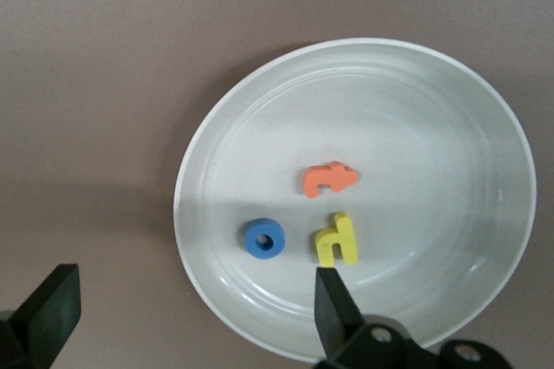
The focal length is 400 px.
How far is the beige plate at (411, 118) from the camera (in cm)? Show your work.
True size ≈ 19.7 cm
Opposite edges: (174, 221), (534, 172)
Size in the image = √((534 - 174)² + (221 - 172)²) = 363 px
Depth = focal length · true size / size in the image = 400 · 19.7 / 363 = 21.7 cm
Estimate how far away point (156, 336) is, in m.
0.28
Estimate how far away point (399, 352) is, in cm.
9.8
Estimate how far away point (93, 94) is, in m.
0.24
